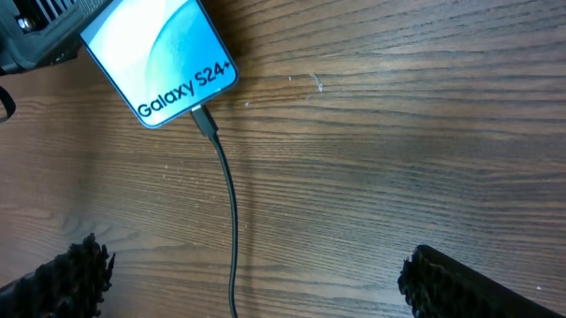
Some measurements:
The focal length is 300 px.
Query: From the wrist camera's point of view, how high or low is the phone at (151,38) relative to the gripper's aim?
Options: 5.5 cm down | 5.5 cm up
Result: 5.5 cm up
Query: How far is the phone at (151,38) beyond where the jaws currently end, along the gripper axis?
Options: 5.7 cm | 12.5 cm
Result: 12.5 cm
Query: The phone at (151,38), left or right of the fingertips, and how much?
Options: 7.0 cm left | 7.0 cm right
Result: 7.0 cm left
